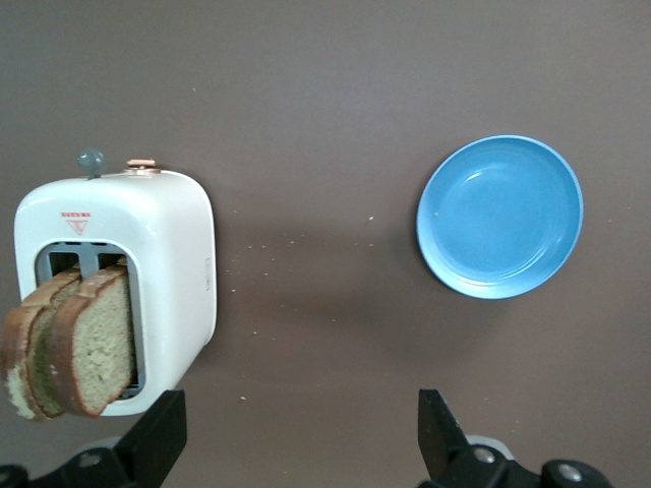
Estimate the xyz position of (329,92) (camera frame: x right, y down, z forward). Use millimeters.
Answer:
(0, -182, 458)

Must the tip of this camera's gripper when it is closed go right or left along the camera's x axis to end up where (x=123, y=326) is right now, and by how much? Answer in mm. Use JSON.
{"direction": "left", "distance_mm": 170}

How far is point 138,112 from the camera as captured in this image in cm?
46.1

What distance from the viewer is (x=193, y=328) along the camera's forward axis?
1.372 feet

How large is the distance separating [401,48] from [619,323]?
45.9 cm

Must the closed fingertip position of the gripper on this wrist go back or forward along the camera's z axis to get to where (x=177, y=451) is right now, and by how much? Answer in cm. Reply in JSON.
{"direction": "back", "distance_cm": 2.1}

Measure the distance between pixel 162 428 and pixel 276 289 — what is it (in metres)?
0.383

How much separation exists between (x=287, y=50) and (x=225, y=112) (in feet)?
0.330

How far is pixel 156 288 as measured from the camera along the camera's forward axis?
342 mm

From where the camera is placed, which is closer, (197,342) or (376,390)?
(197,342)

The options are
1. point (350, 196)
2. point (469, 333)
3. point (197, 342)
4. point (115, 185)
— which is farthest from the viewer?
point (469, 333)

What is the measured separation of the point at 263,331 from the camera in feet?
1.719

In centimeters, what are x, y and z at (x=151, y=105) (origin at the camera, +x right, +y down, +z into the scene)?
(-20.9, -16.8, 46.0)

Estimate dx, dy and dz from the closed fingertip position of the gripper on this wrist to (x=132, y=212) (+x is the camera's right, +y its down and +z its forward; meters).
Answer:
(-0.152, -0.091, 0.160)

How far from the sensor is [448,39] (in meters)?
0.447

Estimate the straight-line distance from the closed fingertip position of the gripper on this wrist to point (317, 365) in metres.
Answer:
0.384

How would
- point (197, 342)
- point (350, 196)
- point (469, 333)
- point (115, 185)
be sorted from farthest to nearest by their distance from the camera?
point (469, 333)
point (350, 196)
point (197, 342)
point (115, 185)

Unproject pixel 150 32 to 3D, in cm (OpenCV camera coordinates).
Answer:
(-20.3, -24.5, 44.3)

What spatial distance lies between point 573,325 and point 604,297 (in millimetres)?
54

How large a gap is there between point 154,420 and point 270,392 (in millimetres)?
445

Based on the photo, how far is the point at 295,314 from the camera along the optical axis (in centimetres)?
51.9

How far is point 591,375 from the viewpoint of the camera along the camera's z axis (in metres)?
0.542

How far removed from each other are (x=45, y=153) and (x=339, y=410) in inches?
19.68

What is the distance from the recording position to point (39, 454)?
1.848 feet

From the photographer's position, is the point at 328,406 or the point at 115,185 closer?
the point at 115,185

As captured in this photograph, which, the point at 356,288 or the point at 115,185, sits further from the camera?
the point at 356,288

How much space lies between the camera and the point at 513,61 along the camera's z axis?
17.83 inches
